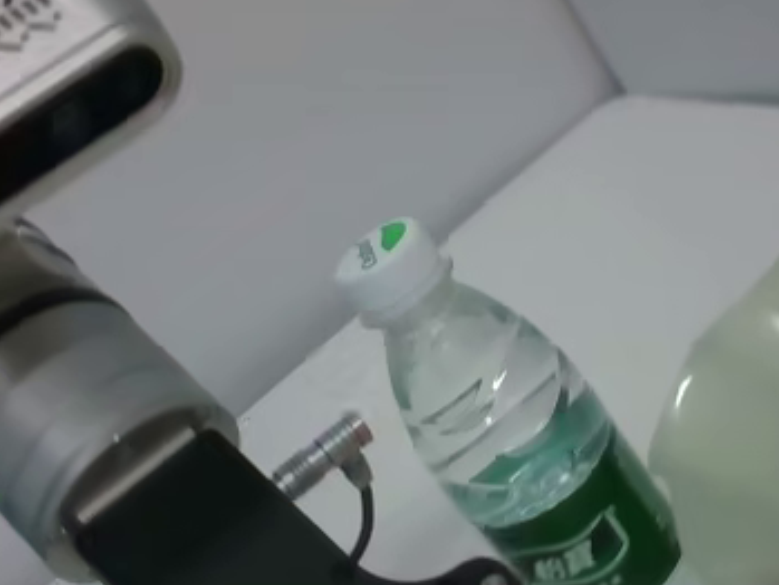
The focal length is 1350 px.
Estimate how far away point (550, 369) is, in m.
0.427
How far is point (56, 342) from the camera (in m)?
0.316
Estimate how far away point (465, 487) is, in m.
0.435
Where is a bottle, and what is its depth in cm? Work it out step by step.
Position in the image: (516, 465)
Opposite edges: (450, 495), (592, 390)
Apparent size = √((592 - 450)² + (495 - 390)²) = 177 px
True size ≈ 5.7 cm
Depth = focal length × true size / apparent size = 1350 × 5.7 / 177 = 43.5 cm
